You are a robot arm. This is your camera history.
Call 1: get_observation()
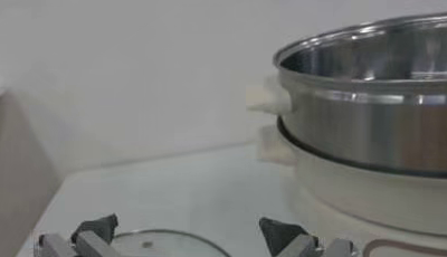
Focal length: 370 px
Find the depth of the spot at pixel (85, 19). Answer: ~62.5 cm
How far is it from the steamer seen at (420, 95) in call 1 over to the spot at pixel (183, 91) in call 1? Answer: ~46.0 cm
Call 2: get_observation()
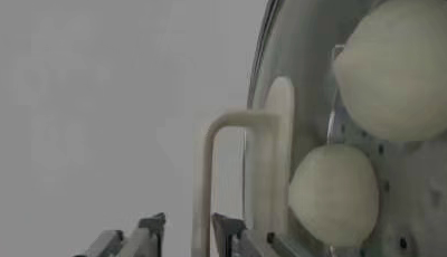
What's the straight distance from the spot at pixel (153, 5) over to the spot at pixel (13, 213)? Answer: ~33.3 cm
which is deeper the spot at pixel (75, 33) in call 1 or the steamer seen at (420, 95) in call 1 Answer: the spot at pixel (75, 33) in call 1
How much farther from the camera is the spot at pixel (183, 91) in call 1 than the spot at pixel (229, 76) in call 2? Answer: 18.3 cm
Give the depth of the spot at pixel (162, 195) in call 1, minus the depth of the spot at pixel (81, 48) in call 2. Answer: 12.1 cm
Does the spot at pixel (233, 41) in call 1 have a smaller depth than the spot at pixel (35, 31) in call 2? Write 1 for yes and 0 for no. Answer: 0
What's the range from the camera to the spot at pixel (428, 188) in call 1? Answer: ~28.9 cm
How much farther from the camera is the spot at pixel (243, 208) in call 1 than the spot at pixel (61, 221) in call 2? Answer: 7.4 cm
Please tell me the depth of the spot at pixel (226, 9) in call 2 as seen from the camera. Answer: ~49.7 cm
